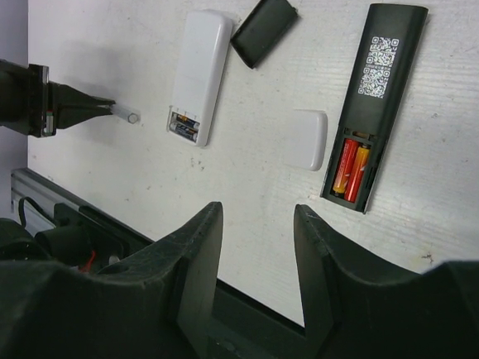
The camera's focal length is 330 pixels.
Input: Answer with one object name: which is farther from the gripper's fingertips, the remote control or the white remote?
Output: the white remote
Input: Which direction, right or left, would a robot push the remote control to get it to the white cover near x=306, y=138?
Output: left
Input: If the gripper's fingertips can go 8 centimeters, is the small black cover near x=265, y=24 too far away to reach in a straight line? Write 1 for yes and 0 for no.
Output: 1
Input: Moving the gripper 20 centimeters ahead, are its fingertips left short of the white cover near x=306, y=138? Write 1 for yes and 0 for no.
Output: 0
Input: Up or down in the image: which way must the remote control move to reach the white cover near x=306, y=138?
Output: down
